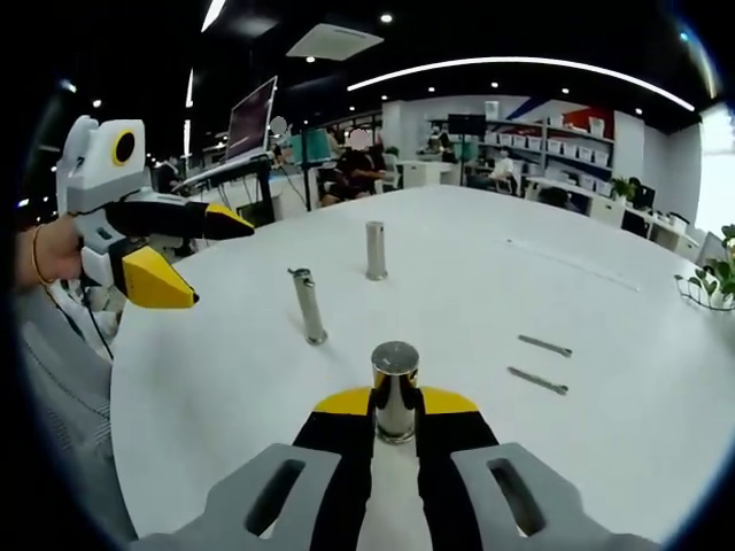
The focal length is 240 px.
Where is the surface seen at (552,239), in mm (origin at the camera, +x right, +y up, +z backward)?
(346, 84, -404)

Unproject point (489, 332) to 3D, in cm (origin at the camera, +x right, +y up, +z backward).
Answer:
(9.3, -4.5, -19.4)

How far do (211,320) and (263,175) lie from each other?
0.688 meters

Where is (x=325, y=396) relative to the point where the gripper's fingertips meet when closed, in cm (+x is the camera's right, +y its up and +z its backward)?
(-4.2, -1.5, -2.0)

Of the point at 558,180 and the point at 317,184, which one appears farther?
the point at 558,180

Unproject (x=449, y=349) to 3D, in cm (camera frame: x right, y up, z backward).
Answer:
(5.2, -5.4, -18.1)

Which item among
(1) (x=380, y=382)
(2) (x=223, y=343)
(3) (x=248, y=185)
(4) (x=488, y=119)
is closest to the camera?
(1) (x=380, y=382)

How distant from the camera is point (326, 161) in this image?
1.648m

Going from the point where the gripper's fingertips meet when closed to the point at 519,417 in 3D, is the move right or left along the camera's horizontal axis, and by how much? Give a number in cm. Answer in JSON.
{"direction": "right", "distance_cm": 8.3}

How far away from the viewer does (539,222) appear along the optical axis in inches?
20.25

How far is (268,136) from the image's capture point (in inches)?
20.28

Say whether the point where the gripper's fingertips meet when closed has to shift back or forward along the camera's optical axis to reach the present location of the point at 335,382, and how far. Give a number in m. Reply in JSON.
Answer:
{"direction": "forward", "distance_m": 0.031}

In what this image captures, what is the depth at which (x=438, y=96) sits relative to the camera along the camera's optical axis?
442.5 cm

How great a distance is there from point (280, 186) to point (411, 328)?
6.766ft

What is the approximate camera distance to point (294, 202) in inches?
78.05

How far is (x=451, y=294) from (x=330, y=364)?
144mm

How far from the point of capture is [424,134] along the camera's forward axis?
4.976m

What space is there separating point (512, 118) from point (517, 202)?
5.023 m

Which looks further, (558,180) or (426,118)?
(426,118)

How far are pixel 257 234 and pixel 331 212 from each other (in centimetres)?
19.6

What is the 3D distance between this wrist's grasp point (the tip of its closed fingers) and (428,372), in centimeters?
4.7

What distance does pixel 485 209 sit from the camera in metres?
0.602

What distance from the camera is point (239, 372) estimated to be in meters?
0.159

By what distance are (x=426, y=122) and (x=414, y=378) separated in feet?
20.192

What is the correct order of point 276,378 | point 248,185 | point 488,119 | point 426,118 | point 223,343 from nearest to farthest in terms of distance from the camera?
point 276,378
point 223,343
point 248,185
point 488,119
point 426,118

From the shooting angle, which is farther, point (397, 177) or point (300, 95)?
point (397, 177)

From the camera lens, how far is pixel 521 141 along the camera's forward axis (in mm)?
3792
